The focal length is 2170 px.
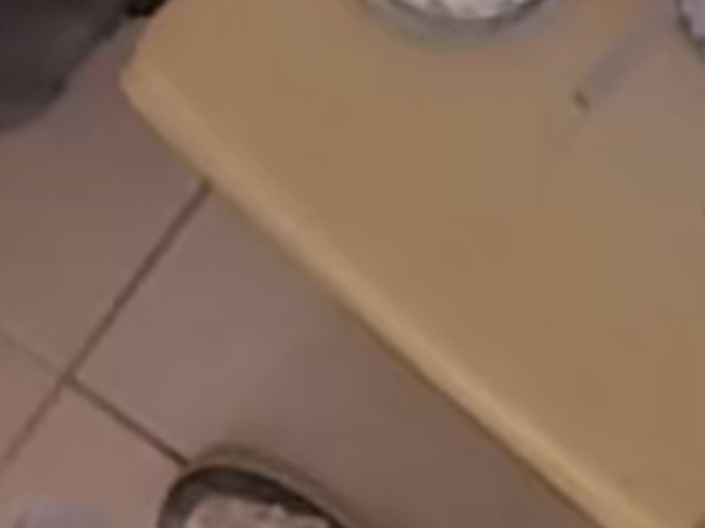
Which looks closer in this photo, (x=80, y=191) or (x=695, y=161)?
(x=695, y=161)

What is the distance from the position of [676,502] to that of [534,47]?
181mm

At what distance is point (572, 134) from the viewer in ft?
2.670

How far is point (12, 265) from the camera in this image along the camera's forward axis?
1304 millimetres

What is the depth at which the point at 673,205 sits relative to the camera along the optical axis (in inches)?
31.79

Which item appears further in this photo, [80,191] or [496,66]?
[80,191]

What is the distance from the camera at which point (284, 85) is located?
2.672 ft

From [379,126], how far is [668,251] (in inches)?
4.66

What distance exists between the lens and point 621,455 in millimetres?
819

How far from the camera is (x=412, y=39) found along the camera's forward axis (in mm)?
814

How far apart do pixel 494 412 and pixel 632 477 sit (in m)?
0.058

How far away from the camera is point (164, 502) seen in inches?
50.78

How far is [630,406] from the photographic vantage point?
813mm

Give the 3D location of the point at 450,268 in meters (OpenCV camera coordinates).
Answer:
(0.037, 0.002, 0.818)

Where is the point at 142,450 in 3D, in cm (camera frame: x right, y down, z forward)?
(-12.5, 11.1, 131.4)

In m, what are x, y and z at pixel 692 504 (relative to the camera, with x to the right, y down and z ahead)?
(0.129, 0.092, 0.822)

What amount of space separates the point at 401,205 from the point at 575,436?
10.9 centimetres

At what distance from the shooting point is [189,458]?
4.300ft

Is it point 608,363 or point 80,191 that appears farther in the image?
point 80,191

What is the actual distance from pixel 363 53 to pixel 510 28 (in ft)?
0.186

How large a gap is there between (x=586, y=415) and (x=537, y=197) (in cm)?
8.4
